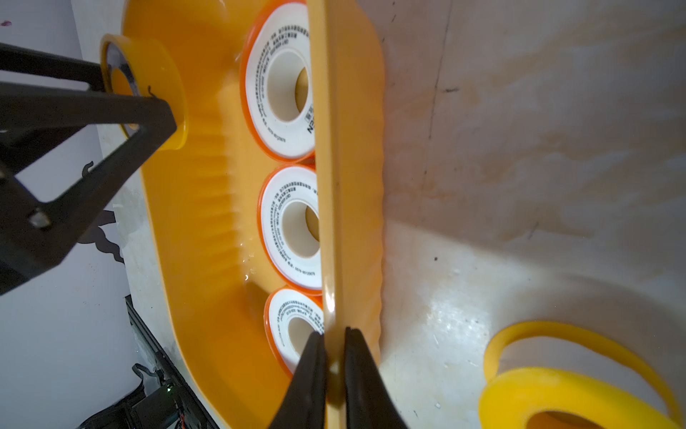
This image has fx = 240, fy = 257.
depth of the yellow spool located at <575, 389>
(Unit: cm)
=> 7.7 centimetres or so.
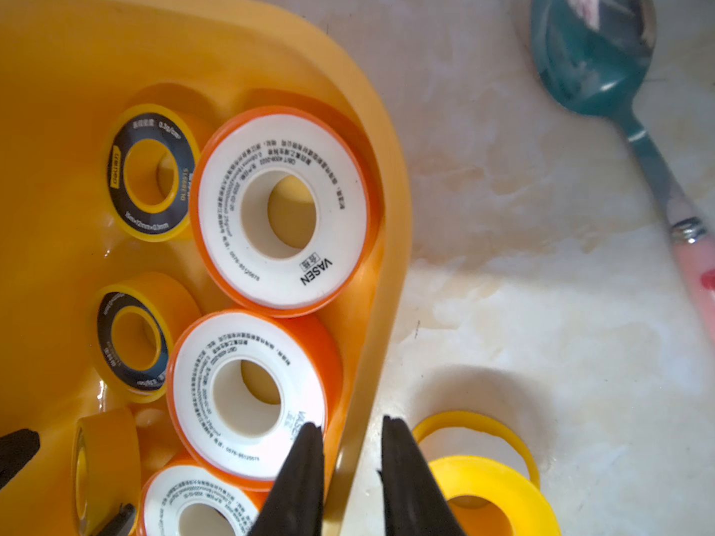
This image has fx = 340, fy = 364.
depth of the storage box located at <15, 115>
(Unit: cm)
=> 12.2 centimetres or so.
